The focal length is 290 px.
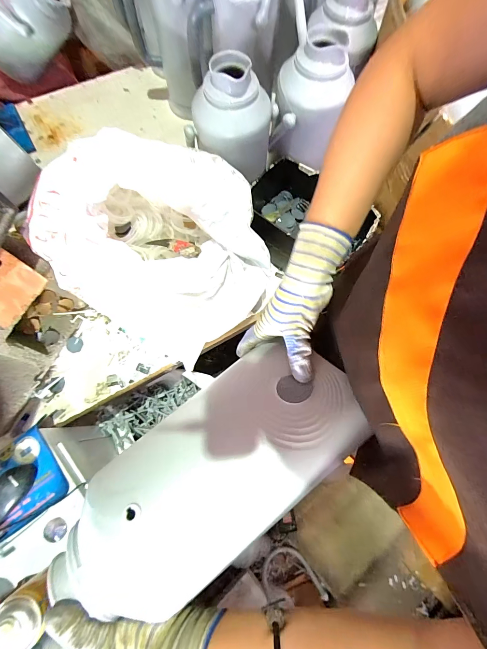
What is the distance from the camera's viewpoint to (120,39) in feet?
3.703

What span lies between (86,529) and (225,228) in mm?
523

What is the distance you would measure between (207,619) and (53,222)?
0.622 metres

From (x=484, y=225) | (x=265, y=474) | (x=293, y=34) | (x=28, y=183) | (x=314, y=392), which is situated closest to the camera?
(x=484, y=225)

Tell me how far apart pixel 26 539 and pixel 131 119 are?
1.148 m

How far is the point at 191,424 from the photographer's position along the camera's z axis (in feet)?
1.031

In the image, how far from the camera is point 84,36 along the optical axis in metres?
1.116

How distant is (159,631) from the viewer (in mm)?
266

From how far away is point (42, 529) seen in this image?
0.542 m

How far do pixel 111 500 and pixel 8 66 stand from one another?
4.364 feet

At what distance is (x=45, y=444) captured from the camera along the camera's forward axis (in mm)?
590

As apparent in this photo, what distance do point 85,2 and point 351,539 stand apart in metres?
2.289

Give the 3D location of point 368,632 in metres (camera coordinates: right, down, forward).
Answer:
(0.095, 0.232, 0.222)

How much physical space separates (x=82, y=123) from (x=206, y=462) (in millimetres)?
1170

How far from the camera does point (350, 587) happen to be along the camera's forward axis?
1159 mm

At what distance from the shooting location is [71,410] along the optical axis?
678 millimetres

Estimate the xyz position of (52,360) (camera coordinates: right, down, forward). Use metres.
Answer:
(-0.458, 0.087, 0.705)

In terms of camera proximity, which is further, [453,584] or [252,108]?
[252,108]

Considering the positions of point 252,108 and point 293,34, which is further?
point 293,34

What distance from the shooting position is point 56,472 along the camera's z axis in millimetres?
569

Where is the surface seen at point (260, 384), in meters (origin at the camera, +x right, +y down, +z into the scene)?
(0.019, 0.068, 0.332)

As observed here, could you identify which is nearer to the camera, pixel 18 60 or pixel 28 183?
pixel 28 183

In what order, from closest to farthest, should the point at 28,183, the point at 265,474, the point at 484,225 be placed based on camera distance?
the point at 484,225, the point at 265,474, the point at 28,183
